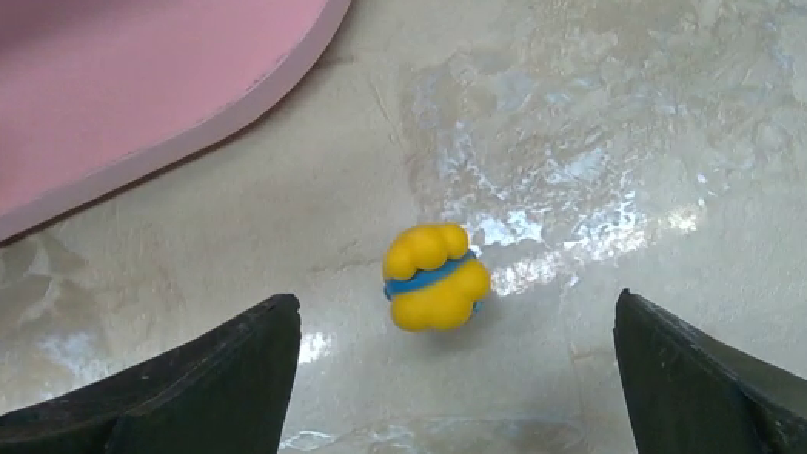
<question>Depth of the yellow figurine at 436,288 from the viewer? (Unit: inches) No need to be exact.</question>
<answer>Around 6 inches.</answer>
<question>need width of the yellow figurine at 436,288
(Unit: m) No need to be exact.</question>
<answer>Roughly 0.03 metres.</answer>
